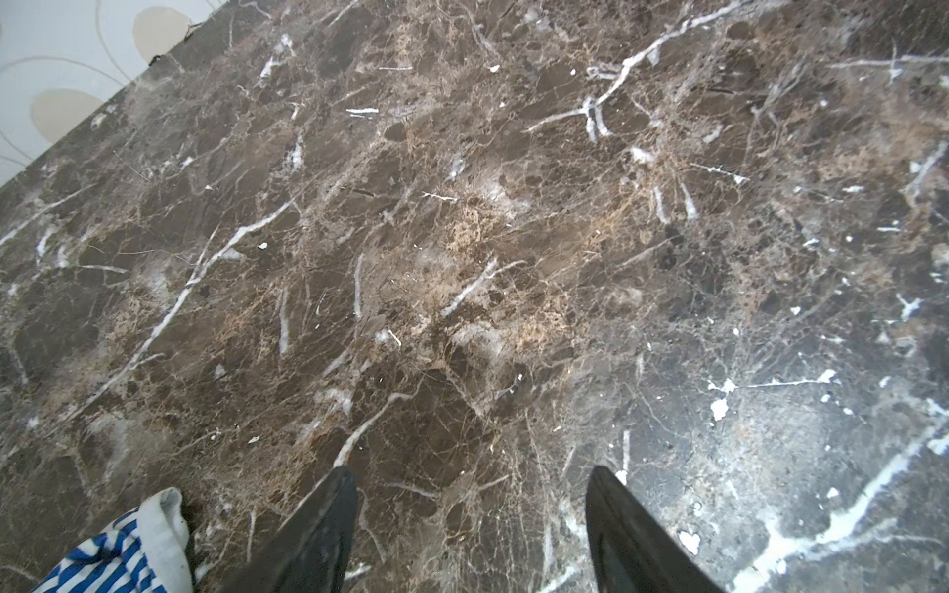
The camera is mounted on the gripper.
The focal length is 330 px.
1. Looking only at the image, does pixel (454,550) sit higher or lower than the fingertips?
Lower.
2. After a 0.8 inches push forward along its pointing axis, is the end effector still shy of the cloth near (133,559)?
Yes.
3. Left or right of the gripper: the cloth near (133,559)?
Left.
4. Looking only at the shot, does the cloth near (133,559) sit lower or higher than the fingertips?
Lower.
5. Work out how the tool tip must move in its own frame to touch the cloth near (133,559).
Left by 7.2 inches / down by 4.4 inches / forward by 1.5 inches.
